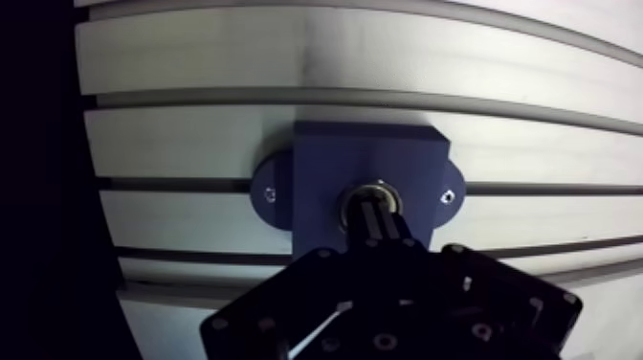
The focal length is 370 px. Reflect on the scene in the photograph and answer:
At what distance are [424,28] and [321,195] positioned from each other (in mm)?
98

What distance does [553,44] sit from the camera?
0.17 meters

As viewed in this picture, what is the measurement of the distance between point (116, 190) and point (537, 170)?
26.1 centimetres

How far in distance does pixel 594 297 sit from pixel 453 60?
0.25 m

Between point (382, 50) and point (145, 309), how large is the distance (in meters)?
0.22

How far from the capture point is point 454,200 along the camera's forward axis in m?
0.20

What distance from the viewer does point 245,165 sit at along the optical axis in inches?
7.68

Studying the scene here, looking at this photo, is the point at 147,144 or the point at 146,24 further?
the point at 147,144

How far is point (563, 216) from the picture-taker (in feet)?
0.71

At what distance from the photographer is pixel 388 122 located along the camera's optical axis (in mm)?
186

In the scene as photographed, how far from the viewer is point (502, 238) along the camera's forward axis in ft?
0.72

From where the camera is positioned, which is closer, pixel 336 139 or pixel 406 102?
pixel 336 139

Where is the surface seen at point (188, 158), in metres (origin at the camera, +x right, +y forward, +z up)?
(-0.065, 0.192, 0.014)

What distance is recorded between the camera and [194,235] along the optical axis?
21.3 centimetres

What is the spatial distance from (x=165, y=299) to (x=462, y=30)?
241mm

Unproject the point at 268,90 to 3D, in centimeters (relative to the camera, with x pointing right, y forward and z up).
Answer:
(-2.0, 18.3, 4.8)

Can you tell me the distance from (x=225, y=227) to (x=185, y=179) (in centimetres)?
3.7

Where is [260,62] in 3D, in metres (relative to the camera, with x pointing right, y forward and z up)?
(-0.023, 0.171, 0.059)

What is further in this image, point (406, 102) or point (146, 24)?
point (406, 102)

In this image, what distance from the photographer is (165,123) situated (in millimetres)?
183

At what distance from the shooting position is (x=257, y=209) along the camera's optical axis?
0.20 metres
